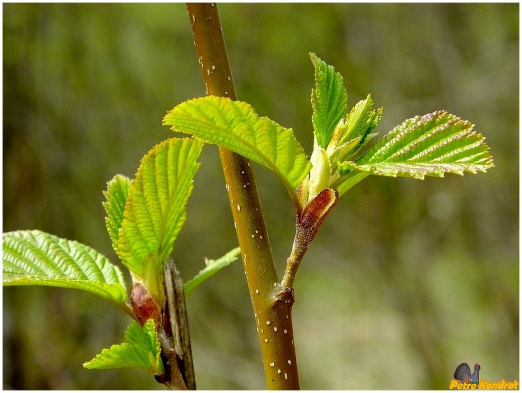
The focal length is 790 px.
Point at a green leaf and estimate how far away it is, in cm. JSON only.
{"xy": [425, 149], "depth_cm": 13.7}
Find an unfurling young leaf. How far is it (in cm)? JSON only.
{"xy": [157, 209], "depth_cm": 14.2}
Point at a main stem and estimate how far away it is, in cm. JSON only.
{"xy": [250, 214], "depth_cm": 13.7}
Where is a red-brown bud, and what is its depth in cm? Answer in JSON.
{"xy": [144, 305], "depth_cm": 14.4}
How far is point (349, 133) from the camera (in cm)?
14.0
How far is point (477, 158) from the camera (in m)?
0.132
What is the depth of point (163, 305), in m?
0.145
